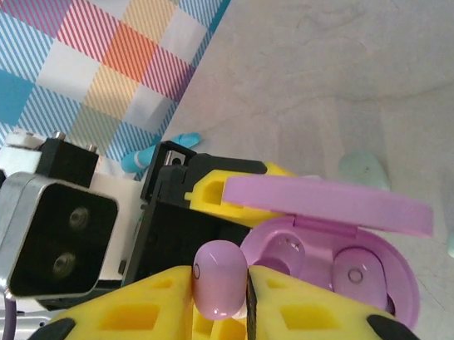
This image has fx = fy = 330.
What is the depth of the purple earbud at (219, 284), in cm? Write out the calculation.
True size ≈ 2.0 cm
Endpoints: (219, 240), (219, 319)
Size in the image = 319 − 240 = 79 px
Distance = focal length × true size / size in the image = 330 × 2.0 / 79 = 8.4 cm
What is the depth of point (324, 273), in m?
0.105
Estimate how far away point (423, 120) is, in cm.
32.0
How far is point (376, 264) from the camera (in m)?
0.098
